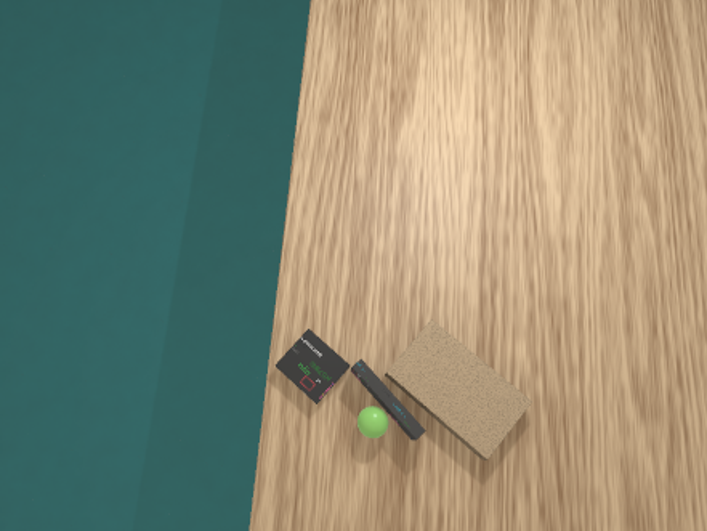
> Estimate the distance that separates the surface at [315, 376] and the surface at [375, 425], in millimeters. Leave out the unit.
109
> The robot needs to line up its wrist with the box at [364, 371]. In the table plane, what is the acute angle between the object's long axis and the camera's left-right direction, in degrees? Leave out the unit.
48
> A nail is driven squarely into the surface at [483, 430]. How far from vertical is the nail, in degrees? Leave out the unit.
0
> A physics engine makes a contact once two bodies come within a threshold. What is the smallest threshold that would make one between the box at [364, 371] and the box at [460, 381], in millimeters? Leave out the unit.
15
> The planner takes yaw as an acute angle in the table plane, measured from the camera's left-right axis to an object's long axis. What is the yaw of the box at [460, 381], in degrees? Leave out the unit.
40
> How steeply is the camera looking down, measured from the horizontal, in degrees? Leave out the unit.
73
